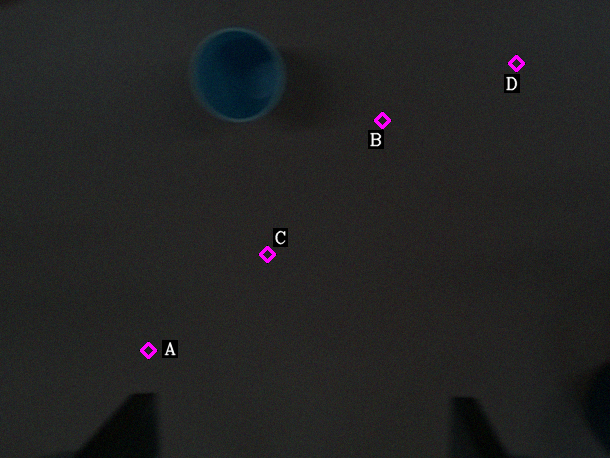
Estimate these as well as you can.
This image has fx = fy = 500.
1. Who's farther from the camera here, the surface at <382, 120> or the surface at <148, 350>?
The surface at <148, 350> sits farther back.
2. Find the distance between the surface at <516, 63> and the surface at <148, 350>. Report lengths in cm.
I get 54.7 centimetres.
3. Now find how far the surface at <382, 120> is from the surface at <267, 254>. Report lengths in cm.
Close to 20.3 centimetres.
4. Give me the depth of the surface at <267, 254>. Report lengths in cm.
Close to 59.0 centimetres.
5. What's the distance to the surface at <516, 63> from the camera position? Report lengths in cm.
The camera is 51.0 centimetres from the surface at <516, 63>.
